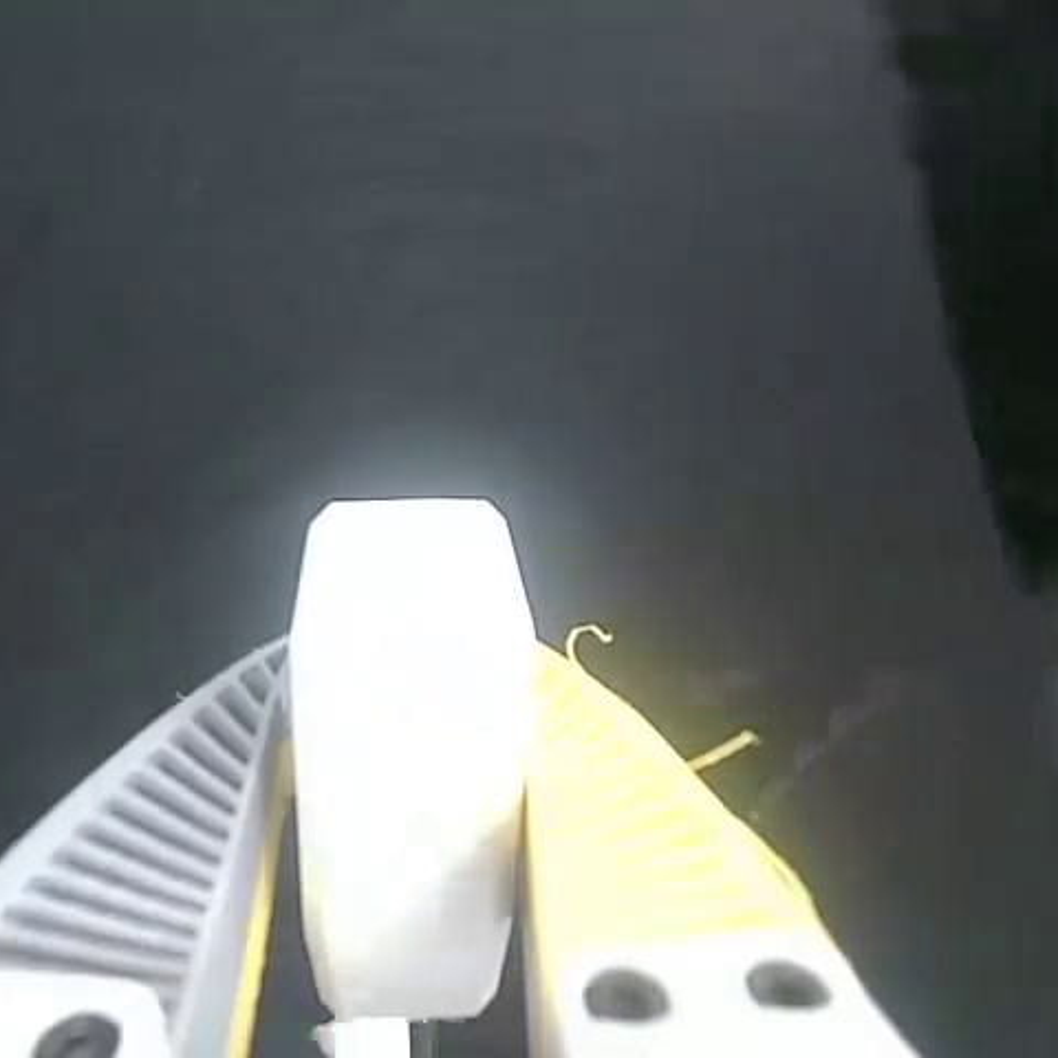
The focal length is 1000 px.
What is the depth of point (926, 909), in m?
0.331
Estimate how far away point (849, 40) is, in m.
0.329
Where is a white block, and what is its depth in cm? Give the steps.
Location: (415, 629)
Edge pixels: (296, 760), (523, 760)
Span in pixels = 523 - 296 = 227 px
Real span: about 2.4 cm
Distance from the camera = focal length * real span / span in pixels = 1000 * 2.4 / 227 = 10.6 cm
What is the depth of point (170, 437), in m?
0.245
